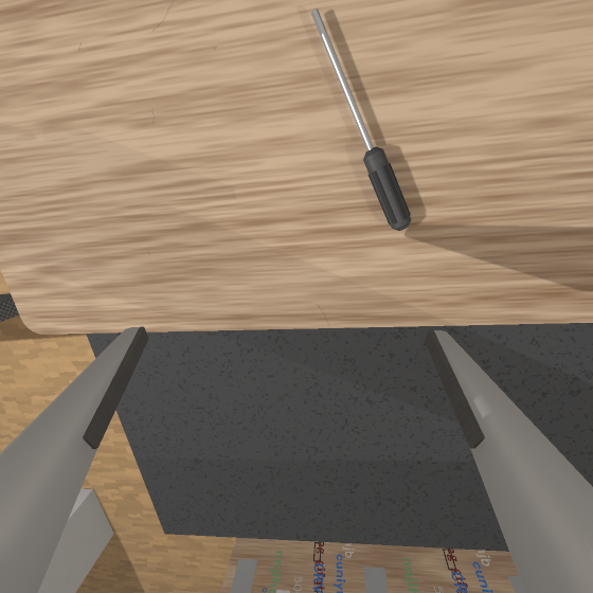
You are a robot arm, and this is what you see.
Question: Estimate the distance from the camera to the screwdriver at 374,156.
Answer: 14.9 cm

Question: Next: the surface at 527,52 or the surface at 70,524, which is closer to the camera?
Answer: the surface at 527,52

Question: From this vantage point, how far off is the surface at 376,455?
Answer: 22.5 cm

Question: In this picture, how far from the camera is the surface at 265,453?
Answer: 23.8 cm

